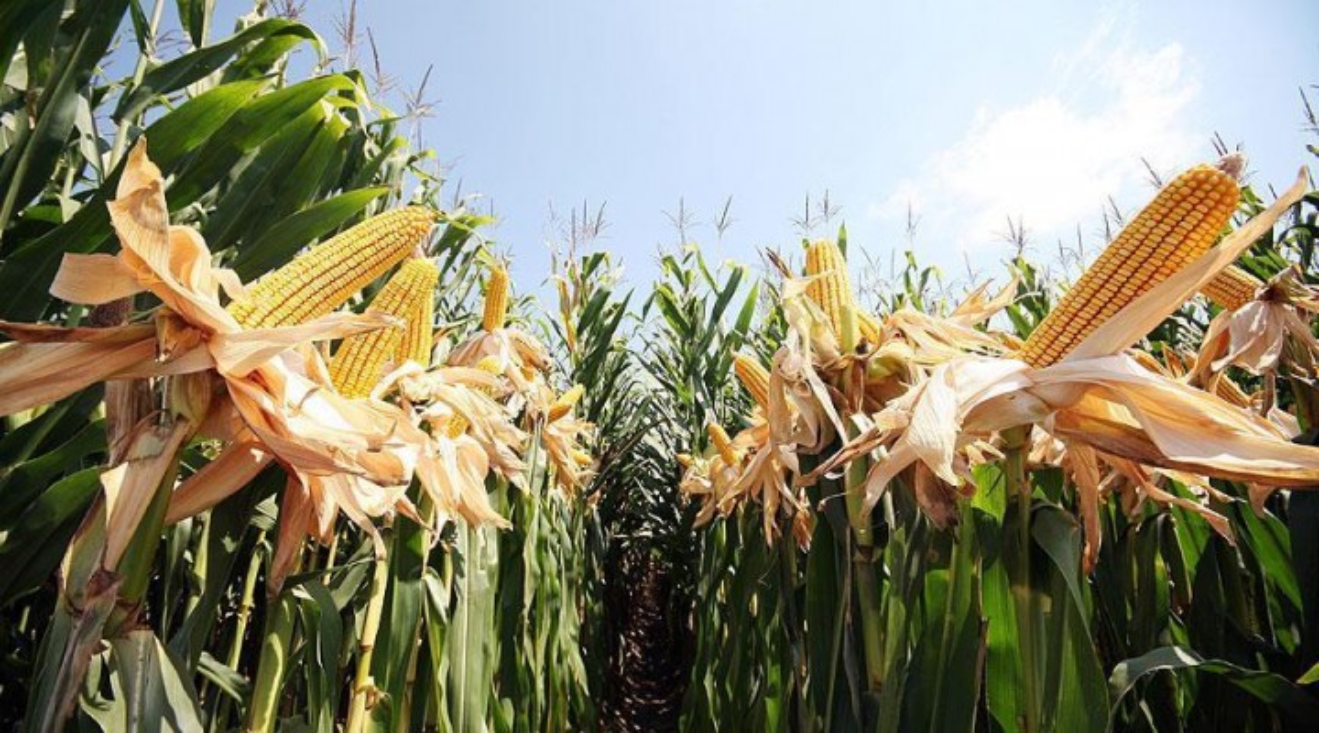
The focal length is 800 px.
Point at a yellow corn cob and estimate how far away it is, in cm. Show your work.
Position in the image: (1138, 259)
Opposite edges: (1026, 361), (1233, 160)
Size in pixels = √((1233 − 1026)² + (361 − 160)²) = 289 px
Real size ≈ 16.0 cm
Distance = focal length × real size / size in pixels = 800 × 16.0 / 289 = 44.3 cm
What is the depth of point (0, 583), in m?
0.423
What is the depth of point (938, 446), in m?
0.397
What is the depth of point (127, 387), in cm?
35.0
